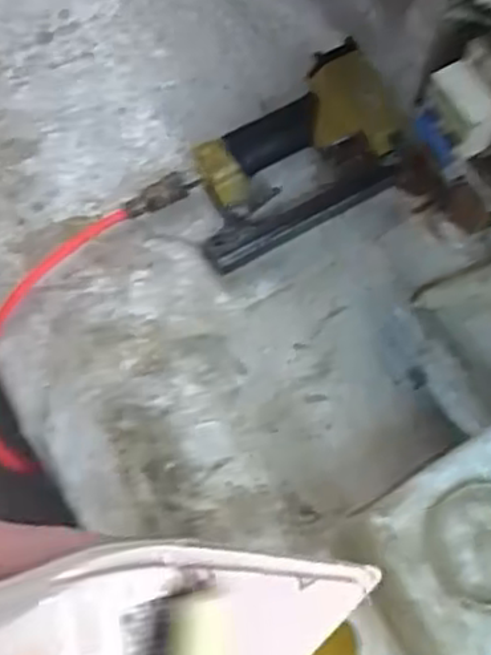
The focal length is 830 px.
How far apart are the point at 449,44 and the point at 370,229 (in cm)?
26.1

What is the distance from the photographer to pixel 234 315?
64.5 cm

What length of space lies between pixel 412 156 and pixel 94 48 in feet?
0.977

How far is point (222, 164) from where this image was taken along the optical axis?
64.9 centimetres

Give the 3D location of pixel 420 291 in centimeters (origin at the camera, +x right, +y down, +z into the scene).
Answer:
(13.5, -2.9, 63.7)

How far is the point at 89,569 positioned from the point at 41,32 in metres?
0.560

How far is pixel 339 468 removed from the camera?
611 mm

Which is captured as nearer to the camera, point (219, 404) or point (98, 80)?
point (219, 404)

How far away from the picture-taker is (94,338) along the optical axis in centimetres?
64.6

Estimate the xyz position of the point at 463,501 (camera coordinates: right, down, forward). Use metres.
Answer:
(0.126, 0.097, 0.495)

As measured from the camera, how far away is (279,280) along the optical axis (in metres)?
0.654

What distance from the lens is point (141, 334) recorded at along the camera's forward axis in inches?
25.36

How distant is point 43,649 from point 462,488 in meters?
0.283

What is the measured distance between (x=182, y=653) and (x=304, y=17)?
0.566 meters

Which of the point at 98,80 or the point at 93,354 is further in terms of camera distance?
the point at 98,80

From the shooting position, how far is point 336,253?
0.653m

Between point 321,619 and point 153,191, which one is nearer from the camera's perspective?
point 321,619

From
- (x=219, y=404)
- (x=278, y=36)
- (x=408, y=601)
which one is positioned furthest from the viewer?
(x=278, y=36)

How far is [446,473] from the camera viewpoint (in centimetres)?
49.8

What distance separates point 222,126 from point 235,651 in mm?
468

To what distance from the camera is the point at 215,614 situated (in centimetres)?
29.3

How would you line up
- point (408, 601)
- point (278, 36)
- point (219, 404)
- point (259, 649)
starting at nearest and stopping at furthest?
point (259, 649)
point (408, 601)
point (219, 404)
point (278, 36)

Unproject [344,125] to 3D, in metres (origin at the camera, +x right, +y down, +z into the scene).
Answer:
(0.080, -0.163, 0.653)
